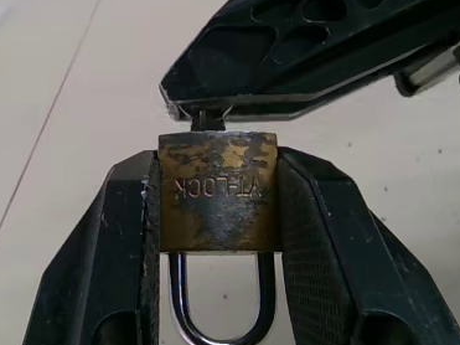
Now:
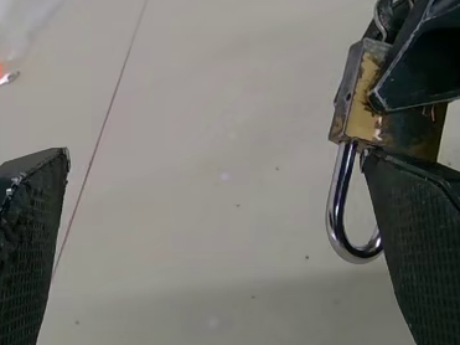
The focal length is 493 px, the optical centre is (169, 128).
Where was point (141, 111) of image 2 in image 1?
[77, 123]
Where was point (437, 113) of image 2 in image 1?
moved
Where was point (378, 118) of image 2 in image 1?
moved
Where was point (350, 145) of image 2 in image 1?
moved
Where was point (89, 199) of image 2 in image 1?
[11, 224]
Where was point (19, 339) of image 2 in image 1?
on the gripper
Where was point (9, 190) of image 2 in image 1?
on the gripper
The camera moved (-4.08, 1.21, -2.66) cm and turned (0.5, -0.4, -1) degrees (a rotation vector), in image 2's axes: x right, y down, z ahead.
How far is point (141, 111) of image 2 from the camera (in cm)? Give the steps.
In image 1: (77, 123)
Lens distortion: small
With the camera's turn undone = (77, 123) rotated by (-0.5, 0.4, 1) degrees = (81, 126)
Parallax in x = 81 - 141 = -60 px
Pixels from centre = 81 - 169 = -88 px
Depth = (focal length × move right - pixels from centre × move ahead) / parallax = (493 × (-4.08) - (-88) × (-2.66)) / (-60) = (-2011.44 - 234.08) / (-60) = -2245.52 / (-60) = 37.4 cm
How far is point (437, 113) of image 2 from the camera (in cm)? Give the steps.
In image 1: it moved, so can't triangulate
Depth ≈ 10.4 cm
